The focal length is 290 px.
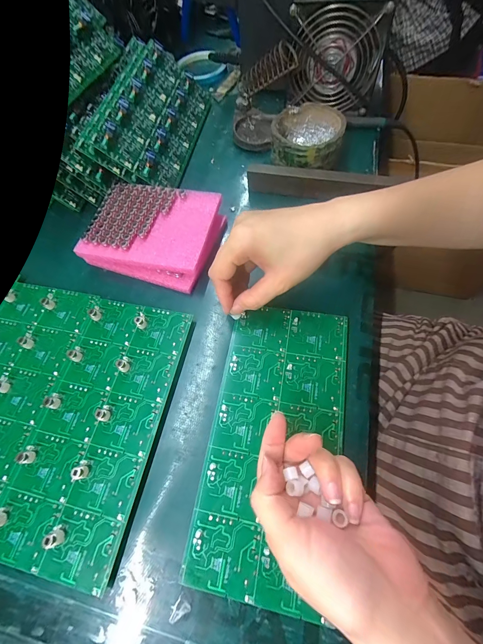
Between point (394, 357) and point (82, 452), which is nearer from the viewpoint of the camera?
point (82, 452)

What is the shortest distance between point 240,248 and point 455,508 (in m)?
0.28

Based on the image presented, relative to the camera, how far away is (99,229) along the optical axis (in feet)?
1.05

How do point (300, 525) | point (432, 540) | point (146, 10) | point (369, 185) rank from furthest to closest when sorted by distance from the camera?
point (146, 10)
point (369, 185)
point (432, 540)
point (300, 525)

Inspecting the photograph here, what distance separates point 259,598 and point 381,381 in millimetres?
263

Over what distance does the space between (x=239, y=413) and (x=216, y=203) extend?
236mm

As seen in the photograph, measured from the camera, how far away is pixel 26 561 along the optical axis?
8.49 inches

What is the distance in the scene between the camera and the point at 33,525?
22.6 cm

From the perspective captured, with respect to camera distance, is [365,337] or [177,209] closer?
[365,337]

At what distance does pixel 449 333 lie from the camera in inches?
15.48

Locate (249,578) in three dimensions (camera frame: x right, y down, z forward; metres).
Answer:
(0.006, 0.179, 0.202)

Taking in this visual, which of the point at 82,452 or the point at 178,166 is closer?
the point at 82,452

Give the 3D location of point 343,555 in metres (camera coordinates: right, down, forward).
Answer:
(0.053, 0.122, 0.151)

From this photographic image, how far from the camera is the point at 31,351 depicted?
11.46 inches

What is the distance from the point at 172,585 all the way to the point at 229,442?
0.10 metres

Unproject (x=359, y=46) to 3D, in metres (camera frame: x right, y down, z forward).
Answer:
(0.148, -0.346, 0.363)

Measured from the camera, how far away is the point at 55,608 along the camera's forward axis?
210 mm

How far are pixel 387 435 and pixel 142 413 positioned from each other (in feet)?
0.86

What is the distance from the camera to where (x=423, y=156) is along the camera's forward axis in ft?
3.25

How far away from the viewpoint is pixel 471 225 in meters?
0.27

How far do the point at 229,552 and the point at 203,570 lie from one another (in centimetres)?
2.1

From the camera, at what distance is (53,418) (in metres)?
0.26

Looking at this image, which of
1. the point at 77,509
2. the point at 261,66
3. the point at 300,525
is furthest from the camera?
the point at 261,66
